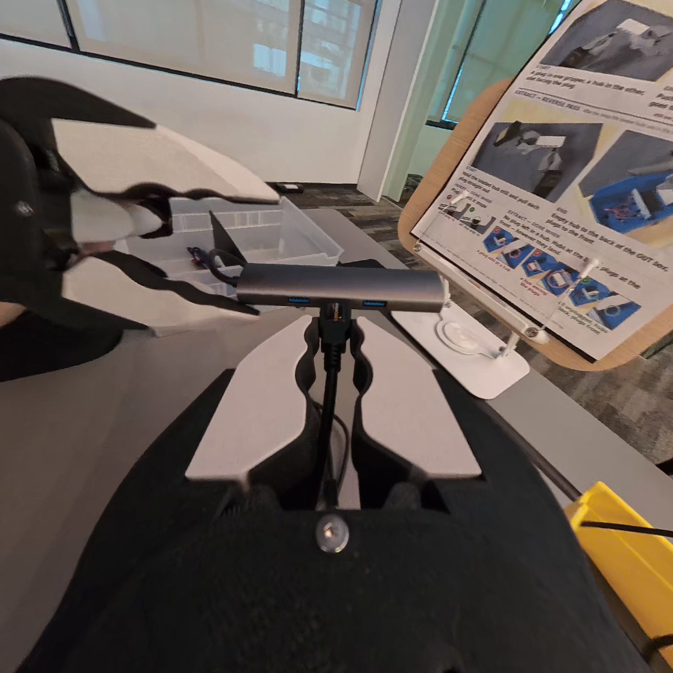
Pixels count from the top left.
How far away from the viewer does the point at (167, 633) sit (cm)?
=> 4.0 centimetres.
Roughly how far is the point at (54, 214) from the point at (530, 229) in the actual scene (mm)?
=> 422 millimetres.
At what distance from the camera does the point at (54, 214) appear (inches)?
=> 5.2 inches.
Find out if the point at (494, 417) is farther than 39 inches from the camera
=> No.
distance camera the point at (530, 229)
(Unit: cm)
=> 33.6 centimetres.
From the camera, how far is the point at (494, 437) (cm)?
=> 7.2 centimetres.
